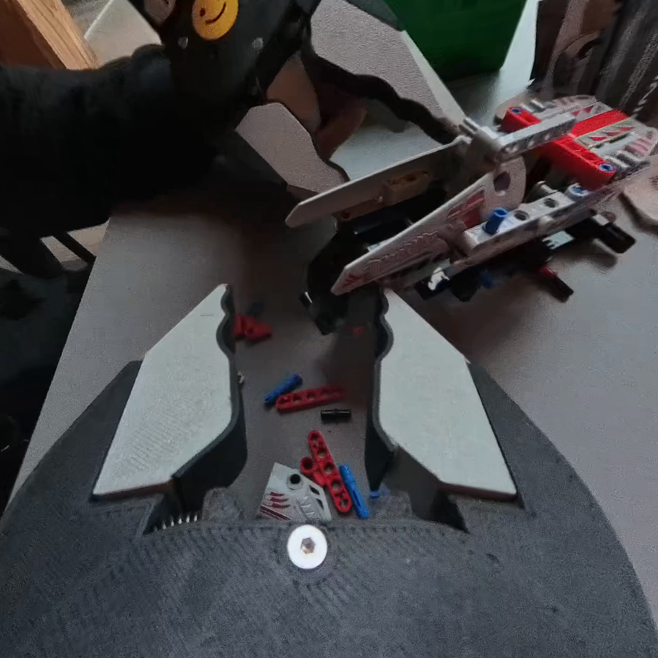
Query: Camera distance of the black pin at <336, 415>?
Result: 17.6 cm
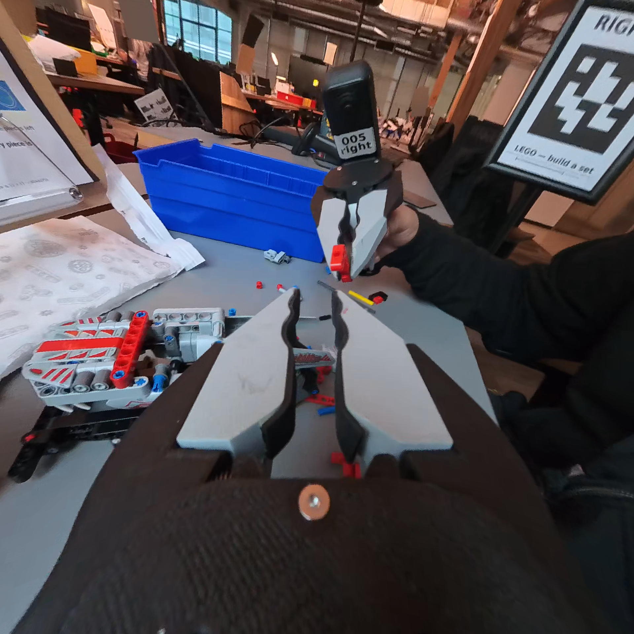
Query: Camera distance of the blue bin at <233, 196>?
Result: 37.4 cm
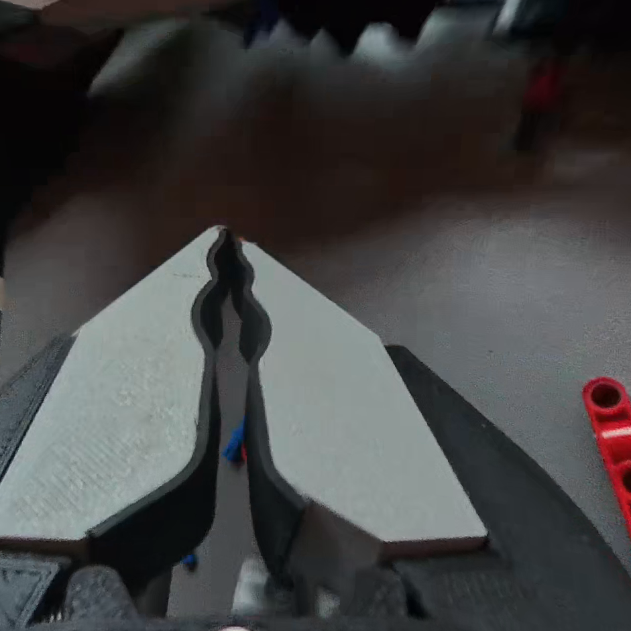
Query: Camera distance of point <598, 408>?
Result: 11.7 cm
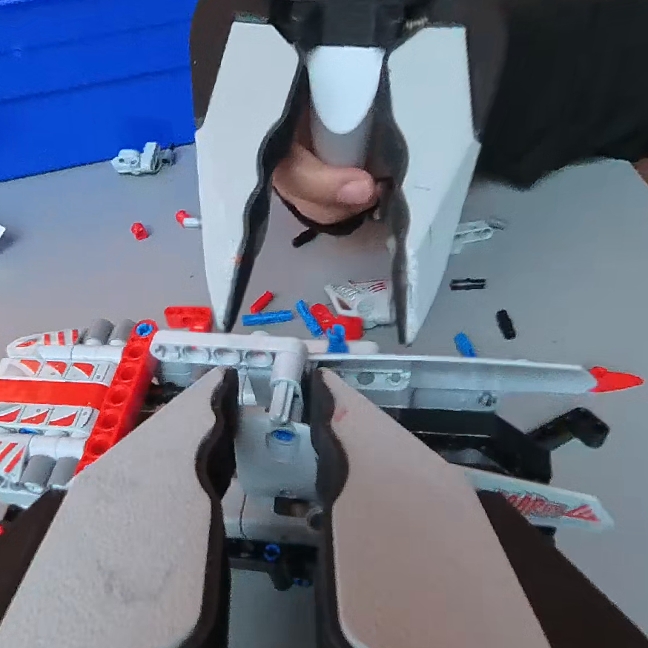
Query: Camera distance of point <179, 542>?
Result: 7.9 cm
